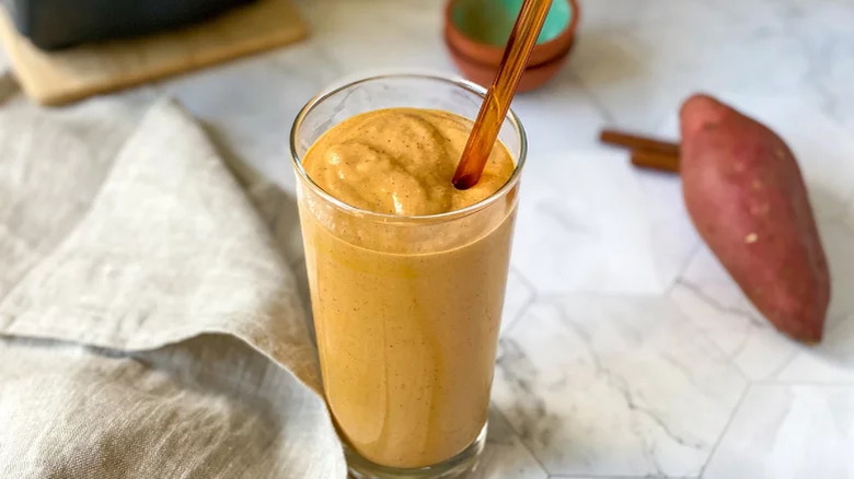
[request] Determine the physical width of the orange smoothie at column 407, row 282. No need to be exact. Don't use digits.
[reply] Sixty-three millimetres.
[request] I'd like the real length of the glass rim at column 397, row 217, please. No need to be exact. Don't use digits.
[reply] Seventy-five millimetres.
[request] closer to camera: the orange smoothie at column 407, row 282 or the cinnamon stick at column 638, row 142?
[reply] The orange smoothie.
